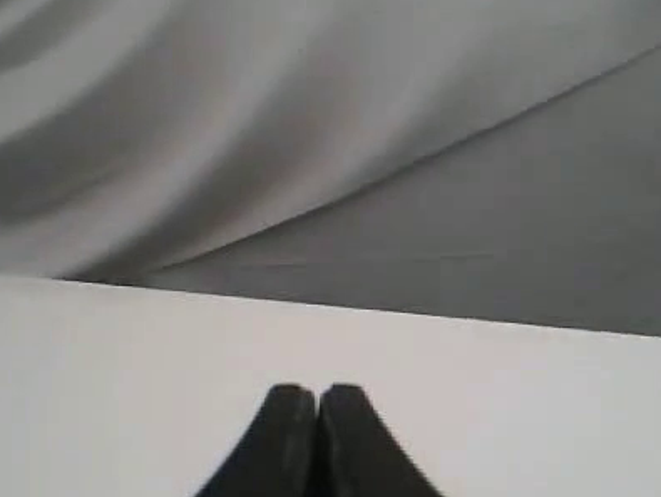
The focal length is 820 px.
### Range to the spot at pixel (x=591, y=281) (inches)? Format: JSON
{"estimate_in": 42.1}

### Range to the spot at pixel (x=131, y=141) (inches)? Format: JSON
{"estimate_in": 45.9}

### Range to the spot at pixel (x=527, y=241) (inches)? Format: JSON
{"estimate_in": 42.5}

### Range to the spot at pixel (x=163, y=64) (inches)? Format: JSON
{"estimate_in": 43.5}

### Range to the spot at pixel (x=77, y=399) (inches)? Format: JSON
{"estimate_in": 26.2}

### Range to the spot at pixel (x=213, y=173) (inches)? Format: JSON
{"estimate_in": 45.6}

